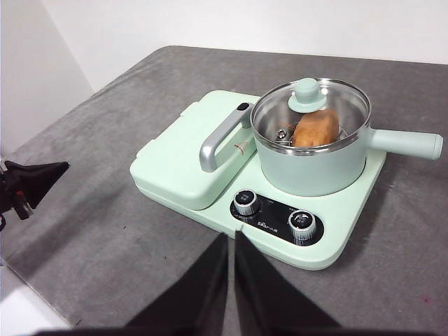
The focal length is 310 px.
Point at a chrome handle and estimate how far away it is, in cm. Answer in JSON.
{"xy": [240, 115], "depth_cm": 48.8}
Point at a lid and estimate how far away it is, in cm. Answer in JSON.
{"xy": [276, 115], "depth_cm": 46.2}
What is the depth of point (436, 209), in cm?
44.0
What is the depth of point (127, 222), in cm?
55.3
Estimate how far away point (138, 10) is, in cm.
107.6
